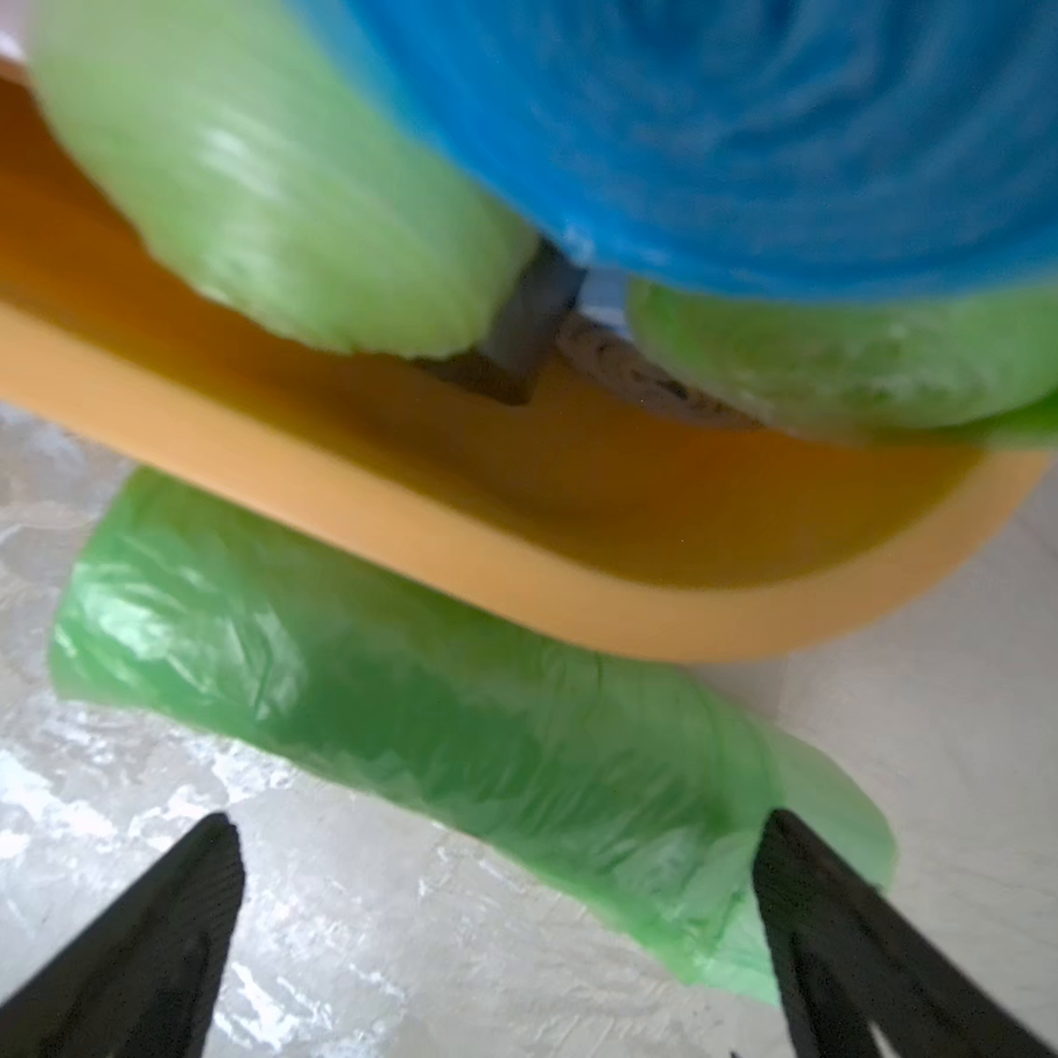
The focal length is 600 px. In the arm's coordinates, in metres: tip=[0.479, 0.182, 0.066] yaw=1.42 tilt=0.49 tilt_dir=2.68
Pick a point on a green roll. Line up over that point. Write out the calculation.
Green roll: at (573, 755)
Where the gripper would land: (485, 818)
Error right in the picture ~ 0.015 m
Error up in the picture ~ 0.012 m
Picture right, in the arm's axes = (cos(yaw), sin(yaw)) = (cos(1.42), sin(1.42)) = (0.150, 0.989)
Picture up, in the arm's axes = (-sin(yaw), cos(yaw)) = (-0.989, 0.150)
Move = error right * picture right + error up * picture up = 0.015 * (0.150, 0.989) + 0.012 * (-0.989, 0.150) = (-0.010, 0.017) m
Goal = tip + move = (0.479, 0.182) + (-0.010, 0.017) = (0.469, 0.199) m
Length of the move = sqrt((-0.010)**2 + 0.017**2) = 0.01972 m
Lined up before moving (within 0.02 m)? 0.01972 < 0.02, so yes
